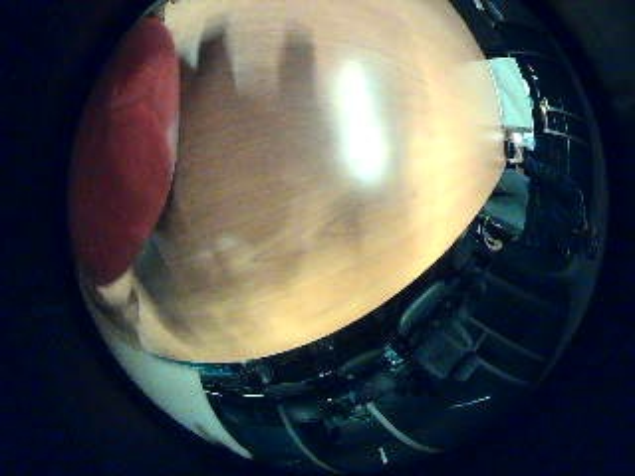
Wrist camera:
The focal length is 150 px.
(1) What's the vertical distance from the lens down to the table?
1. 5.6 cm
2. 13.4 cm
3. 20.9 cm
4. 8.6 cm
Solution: 4.
